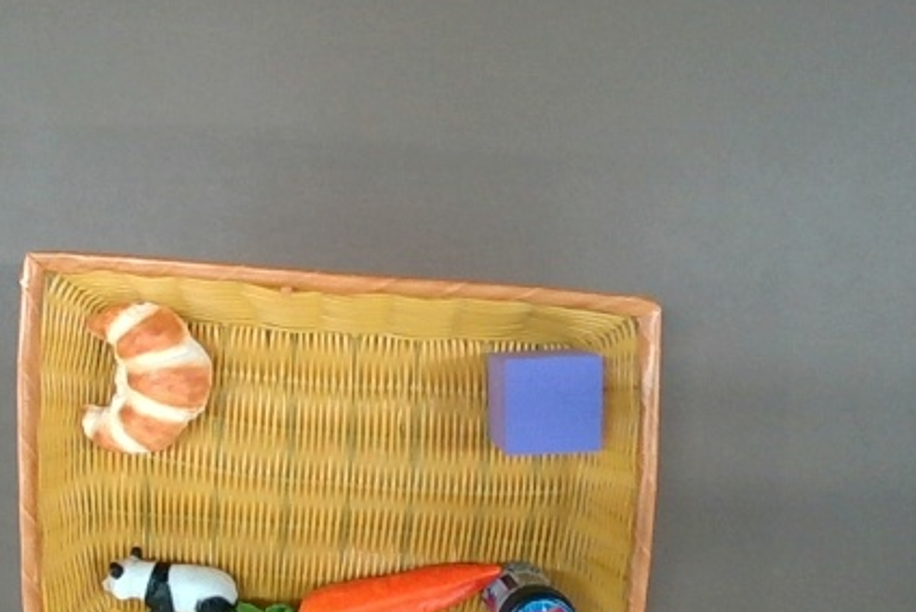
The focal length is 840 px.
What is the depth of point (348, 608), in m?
0.569
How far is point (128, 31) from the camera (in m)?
0.560
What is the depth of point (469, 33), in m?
0.562
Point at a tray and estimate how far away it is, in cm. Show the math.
Pixel: (33, 500)
Opposite edges: (19, 472), (653, 515)
Apparent span = sqrt((653 - 19)**2 + (515 - 472)**2) = 635 px
True span ~ 40.1 cm
Depth = focal length * true span / apparent span = 840 * 40.1 / 635 = 53.0 cm
